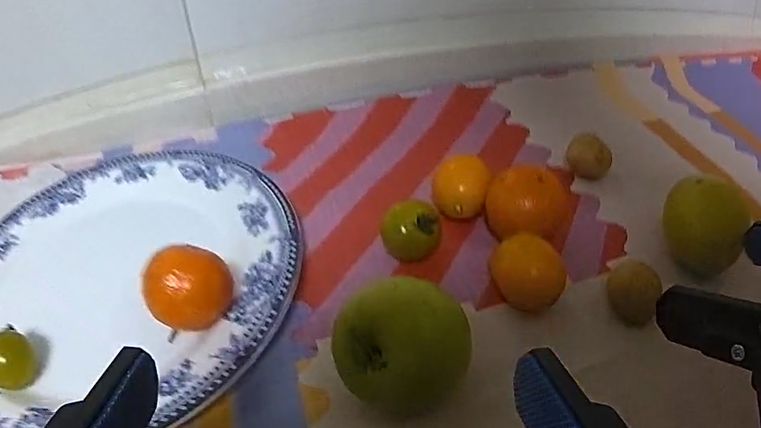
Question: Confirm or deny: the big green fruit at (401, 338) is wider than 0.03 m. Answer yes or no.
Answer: Yes

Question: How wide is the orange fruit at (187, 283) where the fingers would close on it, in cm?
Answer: 4.0

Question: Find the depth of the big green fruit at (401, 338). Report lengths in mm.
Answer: 158

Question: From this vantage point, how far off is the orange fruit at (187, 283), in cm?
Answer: 20.0

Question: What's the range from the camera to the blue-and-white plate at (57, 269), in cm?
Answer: 25.8

